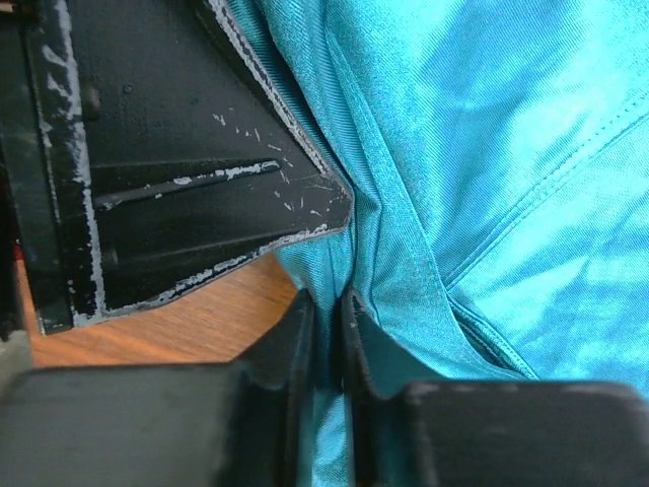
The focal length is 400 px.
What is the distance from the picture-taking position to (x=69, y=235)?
0.197ft

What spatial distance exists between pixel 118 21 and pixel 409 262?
0.343 feet

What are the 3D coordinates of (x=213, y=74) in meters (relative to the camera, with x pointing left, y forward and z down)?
(0.024, 0.080, -0.035)

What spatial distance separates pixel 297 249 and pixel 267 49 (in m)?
0.06

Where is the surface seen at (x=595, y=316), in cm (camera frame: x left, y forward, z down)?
(-10.6, 15.9, 2.7)

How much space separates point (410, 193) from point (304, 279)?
0.05 m

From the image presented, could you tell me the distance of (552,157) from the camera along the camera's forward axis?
0.14 m

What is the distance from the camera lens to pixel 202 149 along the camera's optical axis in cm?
8.3

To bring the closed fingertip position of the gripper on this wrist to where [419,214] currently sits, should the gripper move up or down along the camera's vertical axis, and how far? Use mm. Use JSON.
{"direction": "up", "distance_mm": 30}

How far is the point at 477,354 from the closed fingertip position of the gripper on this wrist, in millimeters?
65

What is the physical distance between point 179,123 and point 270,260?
7.5cm

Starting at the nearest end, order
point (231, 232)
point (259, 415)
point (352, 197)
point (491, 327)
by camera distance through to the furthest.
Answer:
point (259, 415) → point (231, 232) → point (352, 197) → point (491, 327)

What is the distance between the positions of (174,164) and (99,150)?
0.045 feet

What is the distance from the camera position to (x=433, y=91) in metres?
0.12

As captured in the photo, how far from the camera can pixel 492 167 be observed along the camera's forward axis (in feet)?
0.44

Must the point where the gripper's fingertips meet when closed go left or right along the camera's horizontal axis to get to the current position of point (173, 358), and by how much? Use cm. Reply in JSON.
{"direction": "left", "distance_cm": 6.3}

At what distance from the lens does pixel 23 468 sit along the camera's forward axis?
0.097ft

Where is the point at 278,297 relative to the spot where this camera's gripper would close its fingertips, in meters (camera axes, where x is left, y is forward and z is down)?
(0.019, 0.003, 0.000)

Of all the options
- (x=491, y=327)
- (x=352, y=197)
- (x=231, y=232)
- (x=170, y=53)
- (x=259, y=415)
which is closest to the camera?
(x=259, y=415)

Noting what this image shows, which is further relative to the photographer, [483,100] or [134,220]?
[483,100]

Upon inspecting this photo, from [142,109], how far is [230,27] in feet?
0.07

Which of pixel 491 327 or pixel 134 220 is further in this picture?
pixel 491 327

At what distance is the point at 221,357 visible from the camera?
0.16 metres

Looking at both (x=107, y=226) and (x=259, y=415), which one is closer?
(x=259, y=415)

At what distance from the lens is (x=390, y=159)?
12.6cm

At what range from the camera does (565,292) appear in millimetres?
155

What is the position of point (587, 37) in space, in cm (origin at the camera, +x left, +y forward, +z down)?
(-7.8, 12.0, -6.5)
